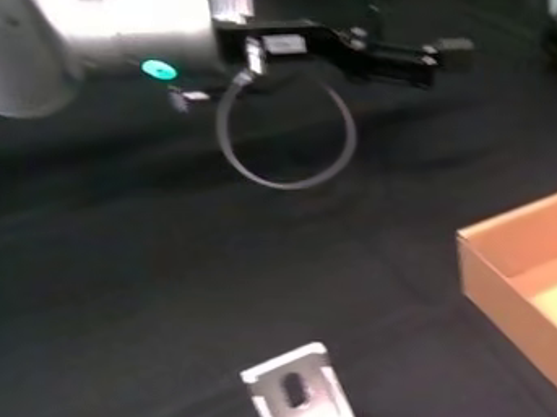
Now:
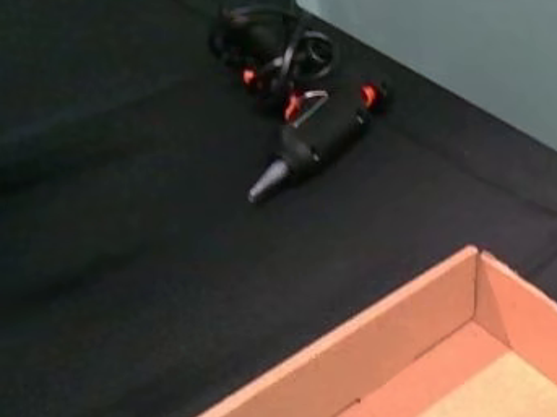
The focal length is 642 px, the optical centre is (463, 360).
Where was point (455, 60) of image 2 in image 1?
out of view
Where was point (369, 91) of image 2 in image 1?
out of view
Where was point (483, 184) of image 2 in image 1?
out of view
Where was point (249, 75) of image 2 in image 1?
out of view
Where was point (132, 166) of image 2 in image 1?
[487, 110]
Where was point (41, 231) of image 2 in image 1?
[438, 137]
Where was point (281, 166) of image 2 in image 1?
out of view
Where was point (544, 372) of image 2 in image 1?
out of view
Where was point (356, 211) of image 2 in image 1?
out of view
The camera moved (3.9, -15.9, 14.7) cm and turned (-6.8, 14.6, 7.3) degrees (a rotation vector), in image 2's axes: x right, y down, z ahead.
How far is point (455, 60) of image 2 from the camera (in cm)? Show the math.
Match in image 1: out of view, so can't triangulate
Depth by eye: about 81.1 cm
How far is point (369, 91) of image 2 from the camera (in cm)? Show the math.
Match in image 1: out of view, so can't triangulate
Depth by eye: about 38.4 cm
